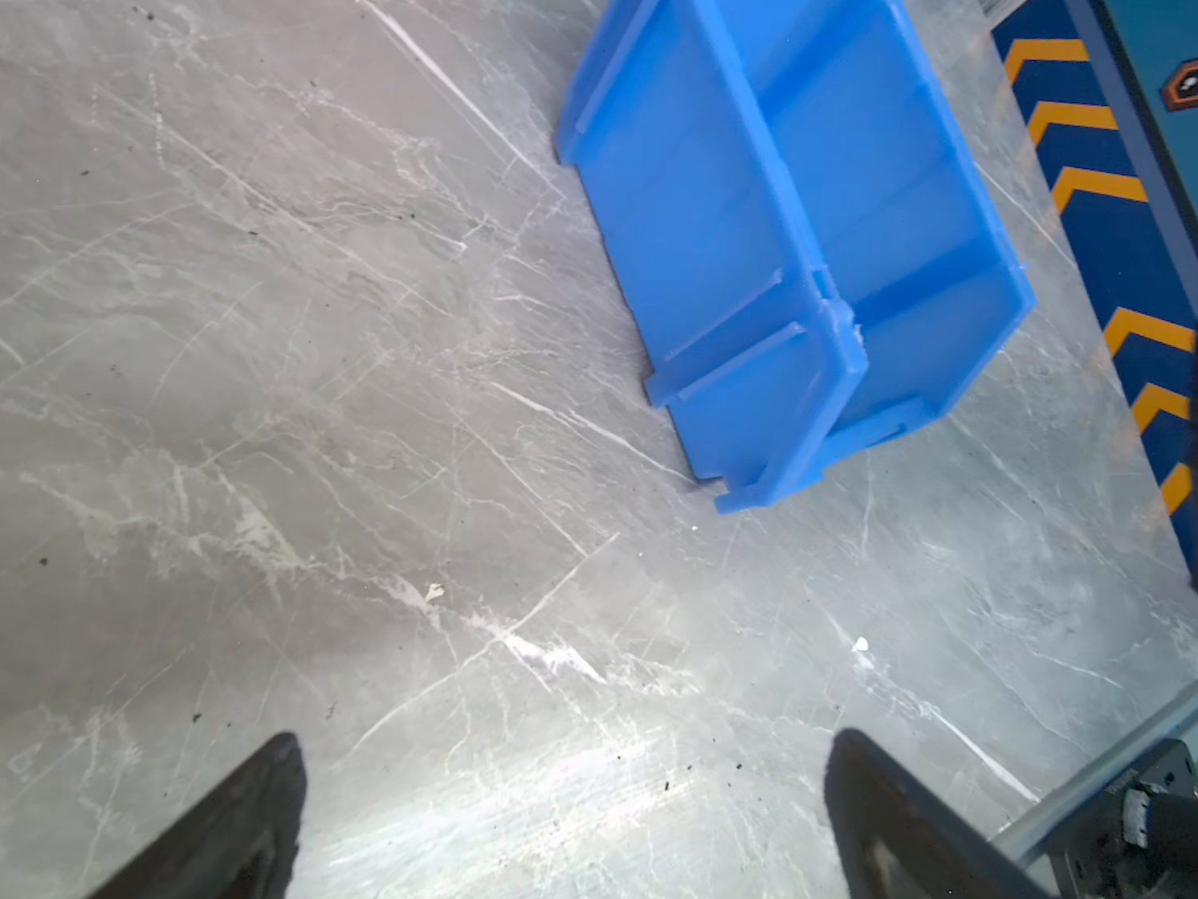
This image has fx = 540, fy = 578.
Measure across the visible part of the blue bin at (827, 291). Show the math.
Real size ≈ 18.2 cm
Opposite edges: (619, 278), (956, 125)
Size in the image = √((956 − 619)² + (278 − 125)²) = 370 px
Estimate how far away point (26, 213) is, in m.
0.192
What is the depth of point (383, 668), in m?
0.205
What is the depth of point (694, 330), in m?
0.250
